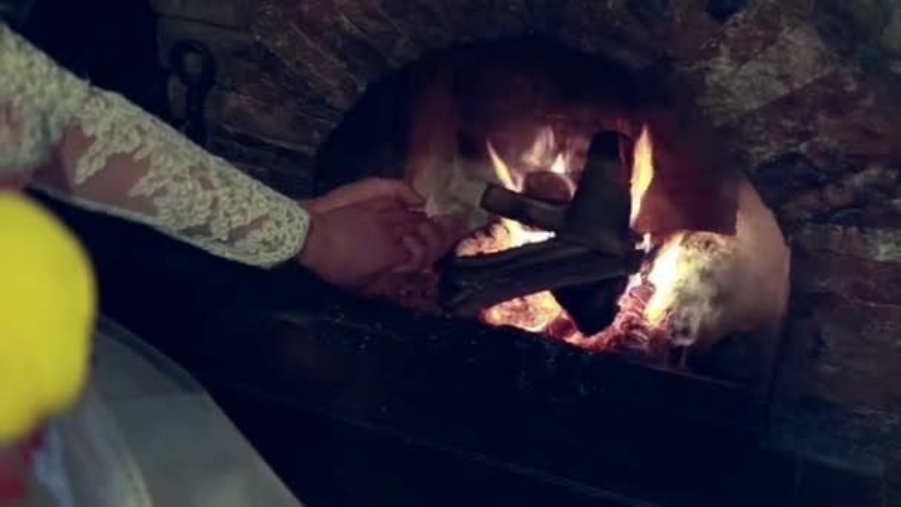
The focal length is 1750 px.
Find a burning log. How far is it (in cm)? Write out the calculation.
Pixel: (525, 273)
Edge pixels: (439, 288), (637, 260)
Size in pixels = √((637 − 439)² + (288 − 260)²) = 200 px
Actual size ≈ 25.0 cm
Depth = focal length × actual size / size in pixels = 1750 × 25.0 / 200 = 218.8 cm
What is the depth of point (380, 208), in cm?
191.3
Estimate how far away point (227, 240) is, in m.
1.747
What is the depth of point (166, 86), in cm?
242.7
